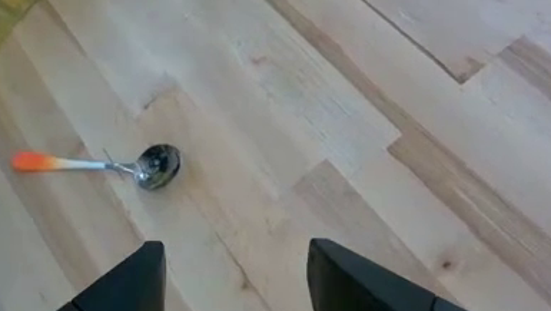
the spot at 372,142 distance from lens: 30.7 cm
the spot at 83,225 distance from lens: 34.1 cm
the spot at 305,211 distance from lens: 30.5 cm
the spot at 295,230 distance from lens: 30.4 cm
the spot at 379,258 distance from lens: 28.8 cm
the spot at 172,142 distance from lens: 34.1 cm
